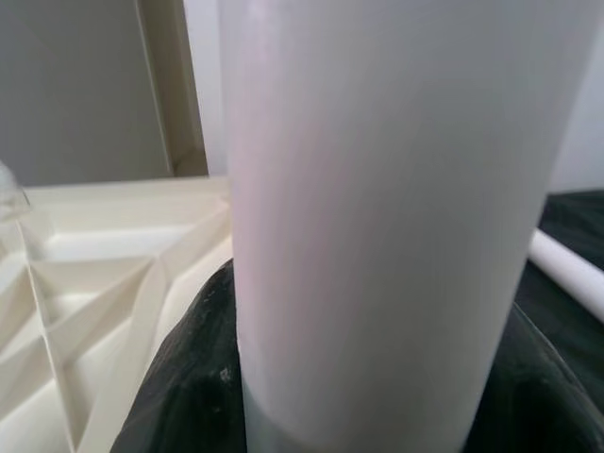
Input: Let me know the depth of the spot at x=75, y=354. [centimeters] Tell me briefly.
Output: Somewhere near 25.4 cm.
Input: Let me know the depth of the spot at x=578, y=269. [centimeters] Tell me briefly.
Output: Somewhere near 31.3 cm.
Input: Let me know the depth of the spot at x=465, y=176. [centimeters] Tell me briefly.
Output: Somewhere near 4.9 cm.
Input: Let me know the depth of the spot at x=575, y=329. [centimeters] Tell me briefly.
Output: Somewhere near 27.4 cm.
